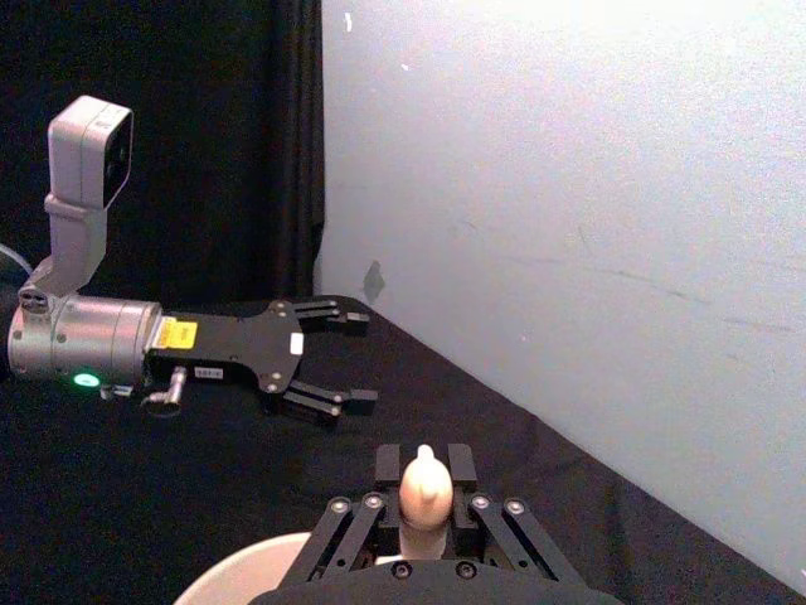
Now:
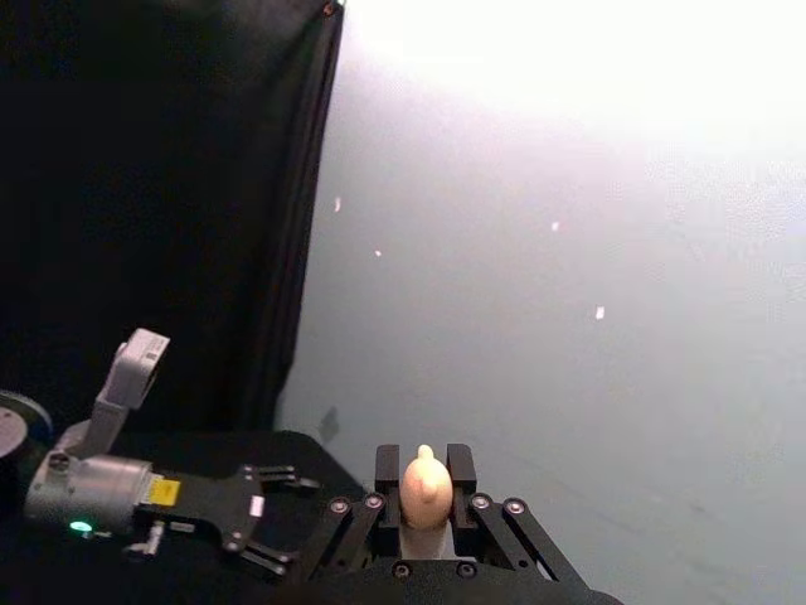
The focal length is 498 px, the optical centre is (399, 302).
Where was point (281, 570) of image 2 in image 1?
[336, 411]
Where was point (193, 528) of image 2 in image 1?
[222, 373]
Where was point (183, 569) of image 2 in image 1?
[232, 430]
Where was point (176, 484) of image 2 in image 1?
[194, 326]
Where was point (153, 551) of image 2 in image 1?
[175, 399]
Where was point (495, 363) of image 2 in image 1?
[571, 161]
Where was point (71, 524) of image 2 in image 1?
[74, 379]
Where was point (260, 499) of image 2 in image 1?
[299, 336]
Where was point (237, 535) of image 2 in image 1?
[276, 375]
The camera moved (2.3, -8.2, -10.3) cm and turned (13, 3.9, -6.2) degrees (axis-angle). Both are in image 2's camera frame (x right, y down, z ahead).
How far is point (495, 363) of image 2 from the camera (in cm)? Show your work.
Match in image 1: (571, 161)
Lens distortion: small
Without the rotation = (571, 161) rotated by (-13, -3.9, 6.2) degrees = (536, 295)
Disparity in y = 295 − 363 = -68 px
Pixels from centre = 295 − 302 = -7 px
Depth = (focal length × move down − pixels from centre × move ahead) ÷ disparity = (498 × (-8.2) − (-7) × (-10.3)) ÷ (-68) = (-4083.6 − 72.1) ÷ (-68) = -4155.7 ÷ (-68) = 61.1 cm
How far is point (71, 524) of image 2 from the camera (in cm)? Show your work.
Match in image 1: (74, 379)
Lens distortion: small
Without the rotation = (74, 379) rotated by (-13, -3.9, 6.2) degrees = (-11, 465)
Disparity in x = -11 − 71 = -82 px
Pixels from centre = -11 − 399 = -410 px
Depth = (focal length × move right − pixels from centre × move ahead) ÷ disparity = (498 × 2.3 − (-410) × (-10.3)) ÷ (-82) = (1145.4 − 4223) ÷ (-82) = -3077.6 ÷ (-82) = 37.5 cm
